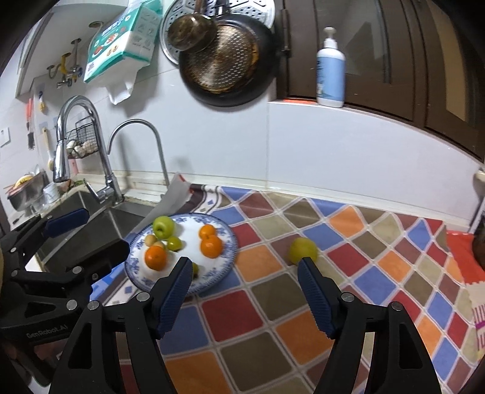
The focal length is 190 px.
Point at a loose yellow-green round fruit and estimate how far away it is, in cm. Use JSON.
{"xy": [302, 249], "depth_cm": 28.1}
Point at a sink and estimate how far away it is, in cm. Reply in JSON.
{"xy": [100, 224], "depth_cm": 44.9}
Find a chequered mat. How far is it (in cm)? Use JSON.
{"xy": [303, 339], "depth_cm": 19.2}
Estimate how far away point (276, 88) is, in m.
0.376
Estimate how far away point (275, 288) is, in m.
0.267
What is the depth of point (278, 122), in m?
0.363
